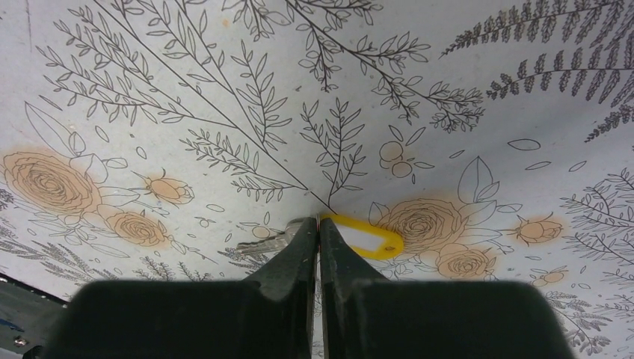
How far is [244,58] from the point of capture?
0.104 meters

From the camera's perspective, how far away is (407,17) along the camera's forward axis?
0.309ft

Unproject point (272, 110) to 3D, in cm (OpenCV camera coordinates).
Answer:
(-1.7, -2.6, 11.6)

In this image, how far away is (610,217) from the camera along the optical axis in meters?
0.144

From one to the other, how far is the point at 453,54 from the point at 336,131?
4.6 cm

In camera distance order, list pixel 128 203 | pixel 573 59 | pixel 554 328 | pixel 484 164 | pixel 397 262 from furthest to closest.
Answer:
pixel 397 262
pixel 128 203
pixel 484 164
pixel 573 59
pixel 554 328

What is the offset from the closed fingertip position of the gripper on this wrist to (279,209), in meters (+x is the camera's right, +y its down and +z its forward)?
(-0.018, -0.006, 0.001)

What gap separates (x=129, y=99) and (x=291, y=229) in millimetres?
87

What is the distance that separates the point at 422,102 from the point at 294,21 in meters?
0.050

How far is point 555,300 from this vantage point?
192 millimetres

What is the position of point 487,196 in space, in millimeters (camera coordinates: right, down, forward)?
(72, 6, 139)

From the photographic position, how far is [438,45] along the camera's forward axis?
99 millimetres

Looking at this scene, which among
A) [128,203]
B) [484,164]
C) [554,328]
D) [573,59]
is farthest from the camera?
[128,203]

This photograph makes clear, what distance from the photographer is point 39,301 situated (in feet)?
0.728

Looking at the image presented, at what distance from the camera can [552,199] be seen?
139 mm

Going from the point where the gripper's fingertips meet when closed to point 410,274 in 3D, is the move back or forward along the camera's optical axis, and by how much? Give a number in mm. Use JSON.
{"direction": "forward", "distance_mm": 31}

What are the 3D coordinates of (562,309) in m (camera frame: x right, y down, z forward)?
(0.150, 0.078, 0.198)

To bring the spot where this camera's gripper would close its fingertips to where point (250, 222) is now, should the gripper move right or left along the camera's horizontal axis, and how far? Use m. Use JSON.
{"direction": "left", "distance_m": 0.033}

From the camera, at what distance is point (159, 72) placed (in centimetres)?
10.9

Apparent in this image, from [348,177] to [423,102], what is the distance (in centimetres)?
4.2

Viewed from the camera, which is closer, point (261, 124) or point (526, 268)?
point (261, 124)

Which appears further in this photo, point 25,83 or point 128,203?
point 128,203

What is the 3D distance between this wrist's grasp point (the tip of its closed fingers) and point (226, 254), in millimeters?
61

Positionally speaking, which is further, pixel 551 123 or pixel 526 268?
pixel 526 268

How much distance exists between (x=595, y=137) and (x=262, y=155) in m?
0.125

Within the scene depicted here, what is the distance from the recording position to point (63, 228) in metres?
0.168
